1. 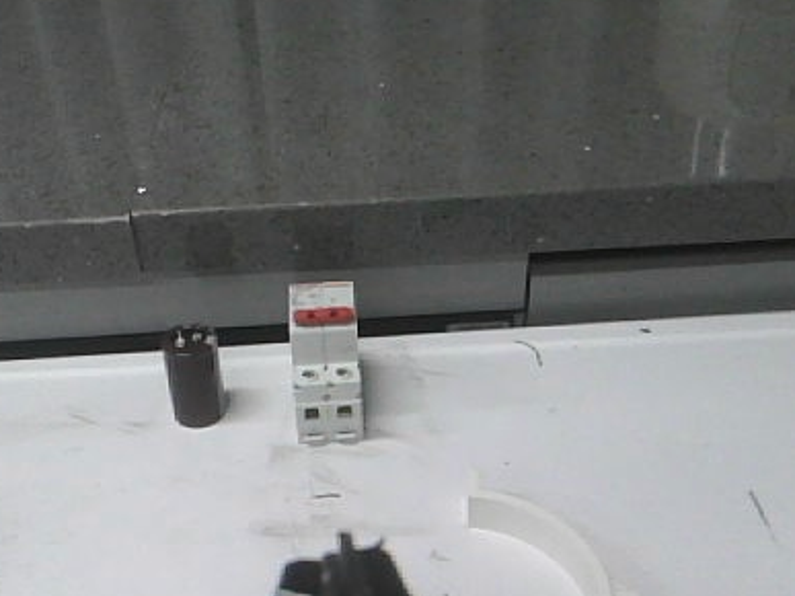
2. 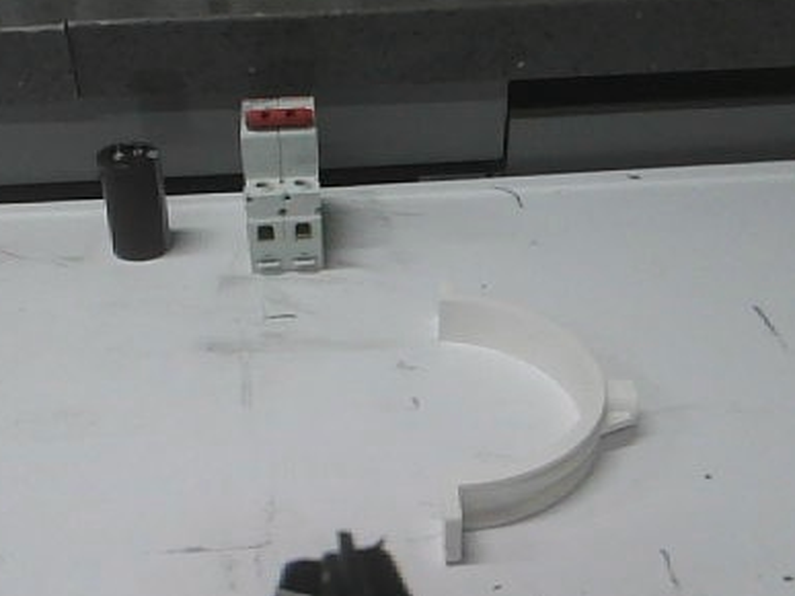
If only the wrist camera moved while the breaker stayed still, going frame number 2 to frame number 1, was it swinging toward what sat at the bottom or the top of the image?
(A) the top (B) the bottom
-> (A)
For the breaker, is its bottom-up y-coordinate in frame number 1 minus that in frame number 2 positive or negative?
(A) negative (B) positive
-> (A)
